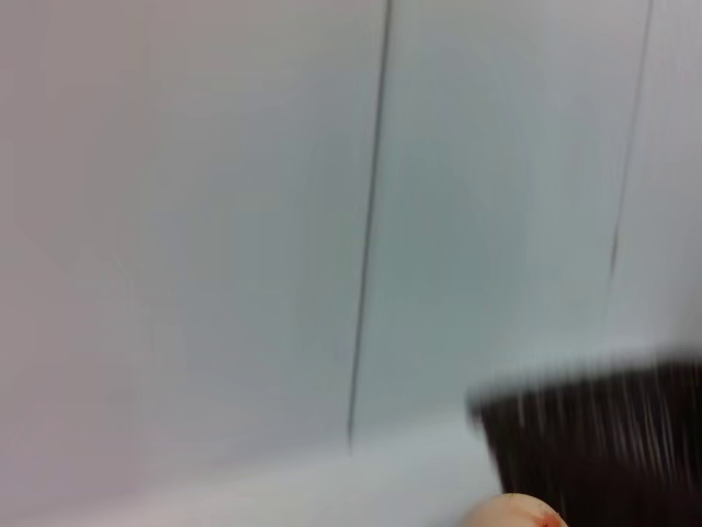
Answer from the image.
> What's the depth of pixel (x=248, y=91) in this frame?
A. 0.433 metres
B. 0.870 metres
A.
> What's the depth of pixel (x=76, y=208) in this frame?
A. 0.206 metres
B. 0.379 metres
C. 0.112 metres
B.
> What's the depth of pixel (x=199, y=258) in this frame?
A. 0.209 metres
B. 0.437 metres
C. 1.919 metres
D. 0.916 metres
B.
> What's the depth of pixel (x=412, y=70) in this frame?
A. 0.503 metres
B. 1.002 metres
A.
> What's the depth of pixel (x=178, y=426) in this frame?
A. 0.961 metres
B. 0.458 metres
B.
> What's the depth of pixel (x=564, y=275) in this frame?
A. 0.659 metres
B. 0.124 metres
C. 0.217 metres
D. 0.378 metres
A.
